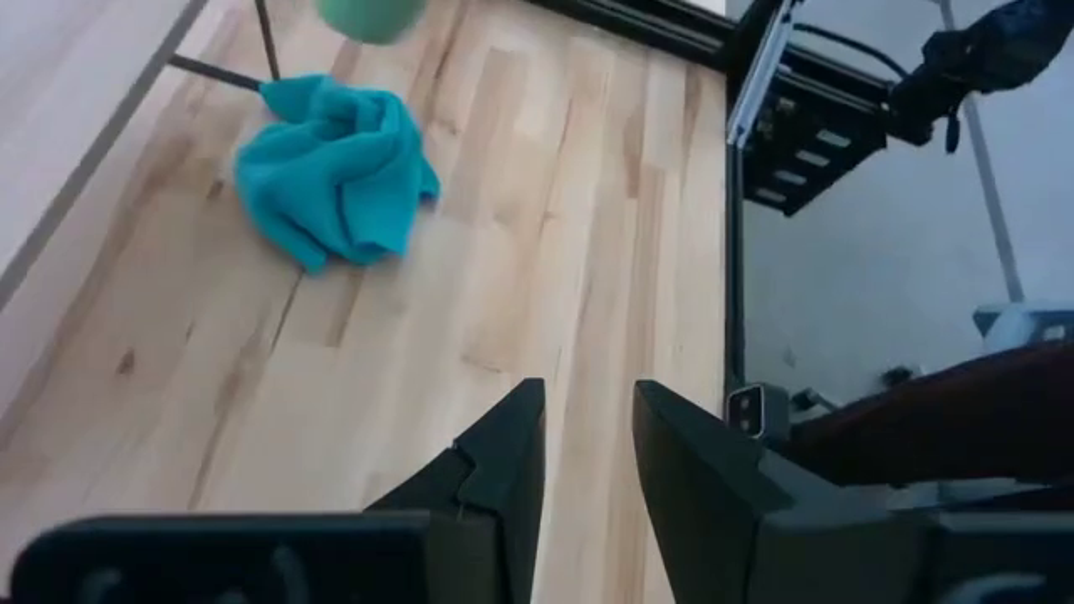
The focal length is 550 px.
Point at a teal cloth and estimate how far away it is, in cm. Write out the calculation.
Position in the image: (338, 168)
Edge pixels: (234, 184), (426, 156)
Size in the image = sqrt((426 - 234)^2 + (184 - 156)^2) = 194 px
True size: about 14.9 cm
Depth = focal length * true size / size in the image = 550 * 14.9 / 194 = 42.2 cm
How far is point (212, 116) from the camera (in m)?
0.44
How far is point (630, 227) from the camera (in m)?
0.52
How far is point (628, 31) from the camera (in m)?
0.62
